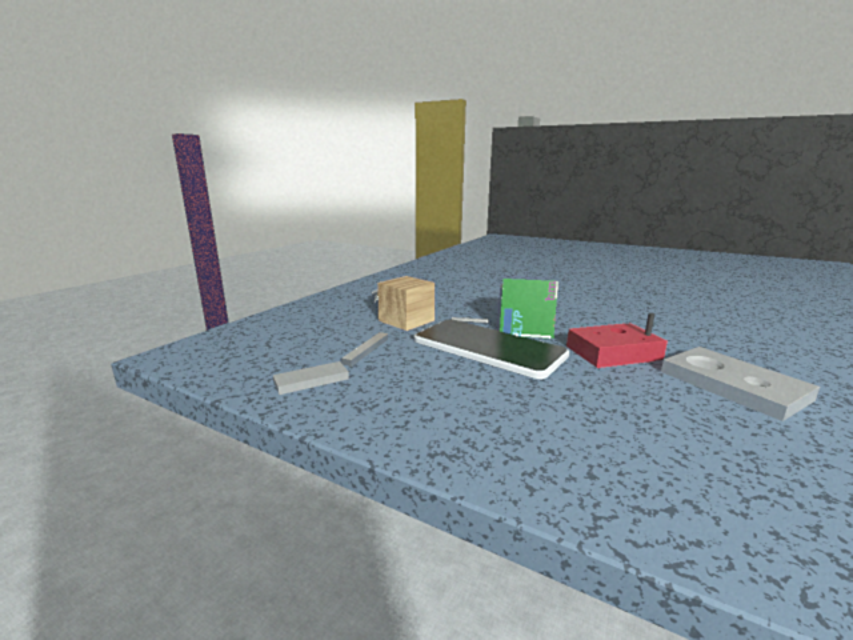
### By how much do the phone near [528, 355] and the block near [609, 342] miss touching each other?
1 cm.

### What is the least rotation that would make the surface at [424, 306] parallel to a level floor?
90°.

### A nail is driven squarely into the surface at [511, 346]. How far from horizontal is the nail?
90°.

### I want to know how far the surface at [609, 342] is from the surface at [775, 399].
14 cm.

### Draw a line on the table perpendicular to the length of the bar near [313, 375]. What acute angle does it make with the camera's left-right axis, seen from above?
61°.

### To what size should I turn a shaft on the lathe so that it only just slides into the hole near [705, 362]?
3 cm.

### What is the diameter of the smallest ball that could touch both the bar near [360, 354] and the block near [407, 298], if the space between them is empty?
4 cm.

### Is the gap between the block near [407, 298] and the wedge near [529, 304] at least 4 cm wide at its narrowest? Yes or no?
Yes.

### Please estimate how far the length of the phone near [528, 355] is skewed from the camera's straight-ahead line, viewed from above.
53°.

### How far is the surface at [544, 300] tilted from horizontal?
77°.

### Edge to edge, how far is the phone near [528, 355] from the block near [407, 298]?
2 cm.

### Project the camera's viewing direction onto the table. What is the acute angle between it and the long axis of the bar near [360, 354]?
23°.

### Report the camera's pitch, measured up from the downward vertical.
70°.

